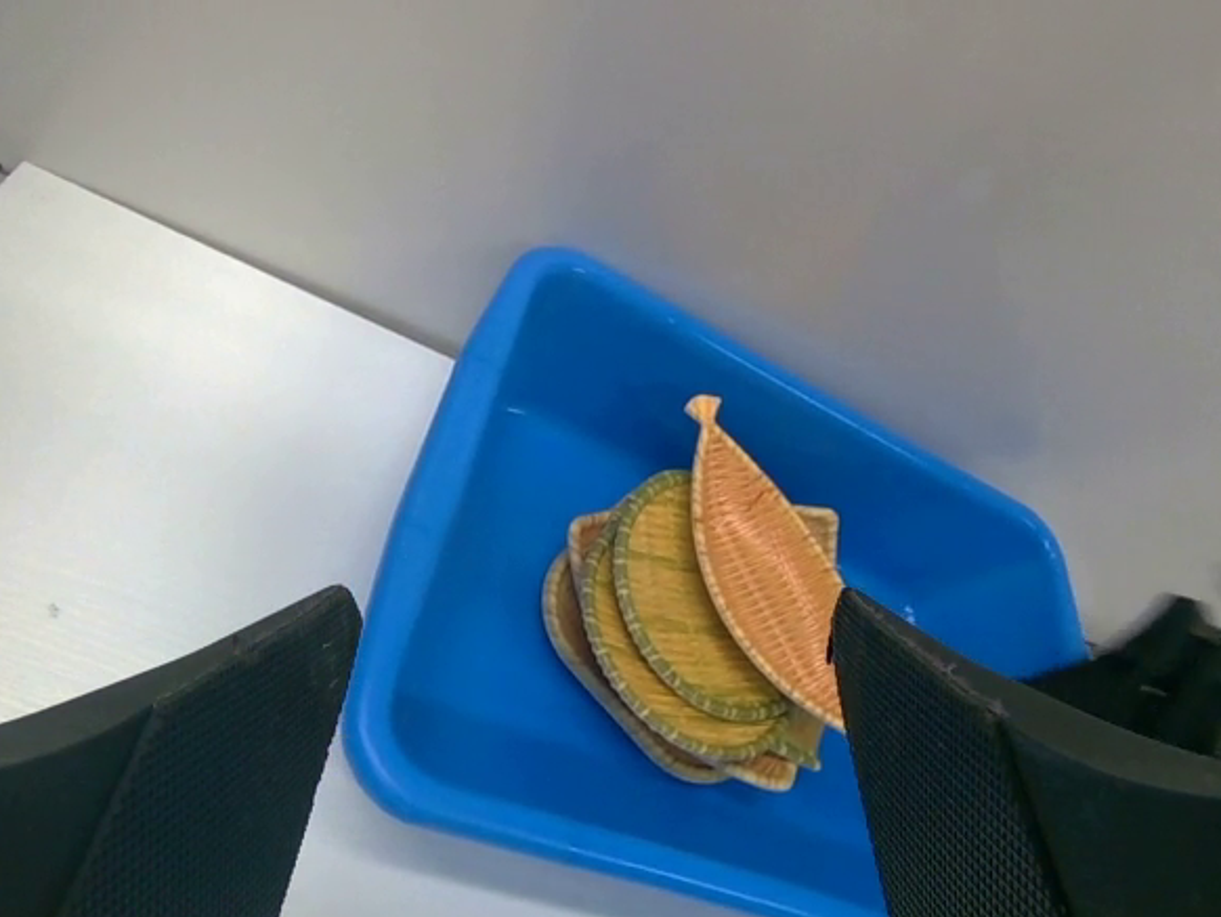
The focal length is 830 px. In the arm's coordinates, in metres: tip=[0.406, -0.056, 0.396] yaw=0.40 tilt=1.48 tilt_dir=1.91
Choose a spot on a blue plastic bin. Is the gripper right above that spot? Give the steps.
Blue plastic bin: at (470, 733)
Spot straight below the gripper: (249, 886)
Error right in the image ≈ 0.109 m
Error up in the image ≈ 0.097 m
Image right, in the arm's axes = (cos(yaw), sin(yaw)) = (cos(0.40), sin(0.40)) = (0.921, 0.389)
Image up, in the arm's axes = (-sin(yaw), cos(yaw)) = (-0.389, 0.921)
Move = error right × image right + error up × image up = 0.109 × (0.921, 0.389) + 0.097 × (-0.389, 0.921) = (0.063, 0.132) m
New position = tip + move = (0.406, -0.056) + (0.063, 0.132) = (0.469, 0.076) m
Distance to move = √(0.063² + 0.132²) = 0.146 m
Lined up (within 0.02 m)? 0.146 ≥ 0.02, so no
